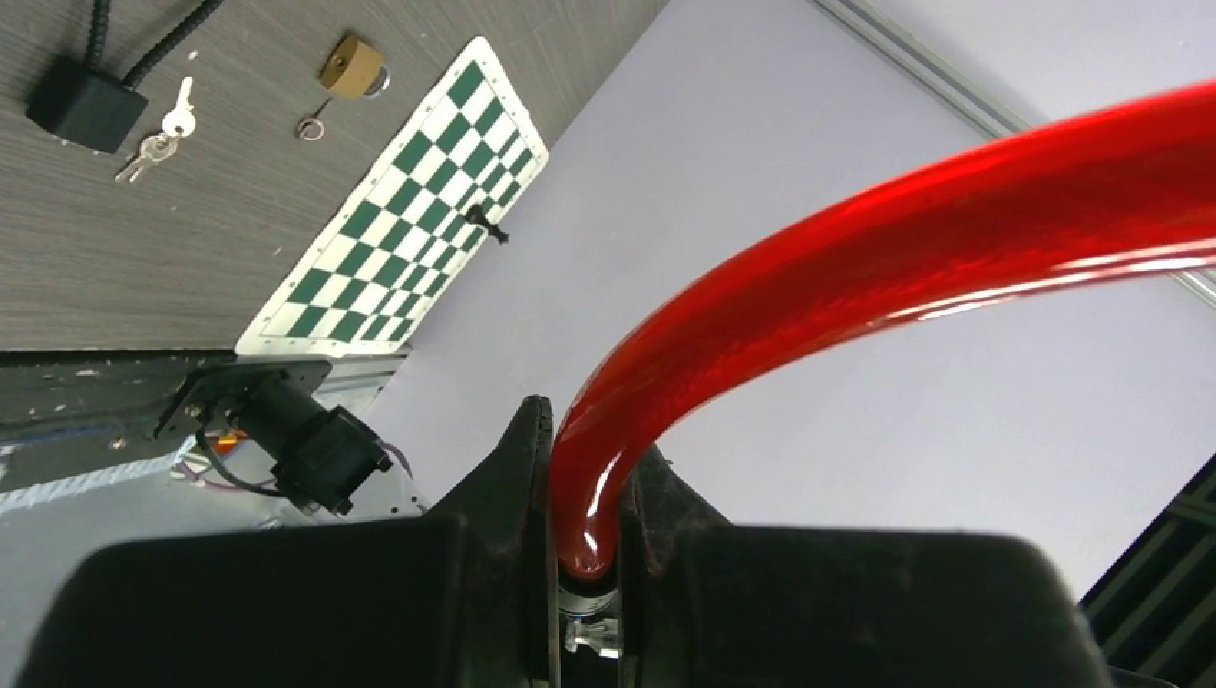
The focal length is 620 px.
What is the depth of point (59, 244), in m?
0.315
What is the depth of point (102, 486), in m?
0.485
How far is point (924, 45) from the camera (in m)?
0.796
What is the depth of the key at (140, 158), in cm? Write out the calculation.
Physical size: about 3.5 cm
Endpoints: (115, 177), (172, 136)
Size in the image = sqrt((172 - 115)^2 + (177 - 136)^2) = 70 px
Depth = focal length * physical size / size in the image = 620 * 3.5 / 70 = 31.0 cm
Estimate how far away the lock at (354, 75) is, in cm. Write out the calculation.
Physical size: about 3.7 cm
Endpoints: (341, 95), (373, 47)
Size in the image = sqrt((373 - 341)^2 + (95 - 47)^2) = 58 px
Depth = focal length * physical size / size in the image = 620 * 3.7 / 58 = 39.6 cm
